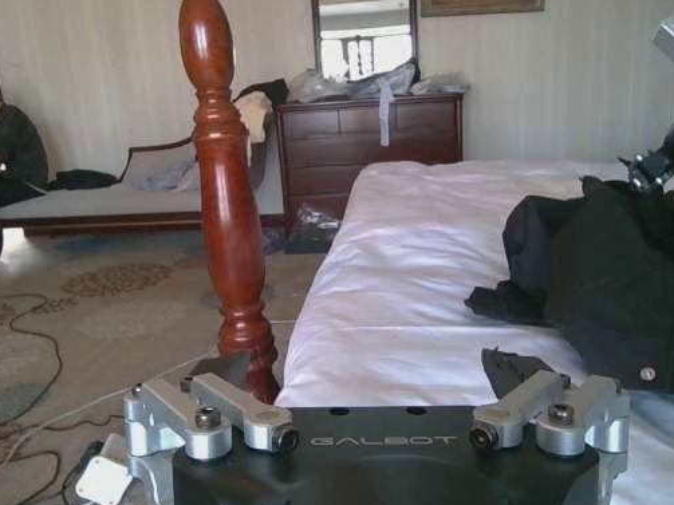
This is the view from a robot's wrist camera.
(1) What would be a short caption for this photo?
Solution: Robot gripper beside a bed
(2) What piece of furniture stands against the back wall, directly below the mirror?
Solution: Dresser
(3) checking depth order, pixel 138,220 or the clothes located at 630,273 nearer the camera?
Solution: The clothes located at 630,273.
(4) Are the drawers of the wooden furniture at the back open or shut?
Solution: Shut
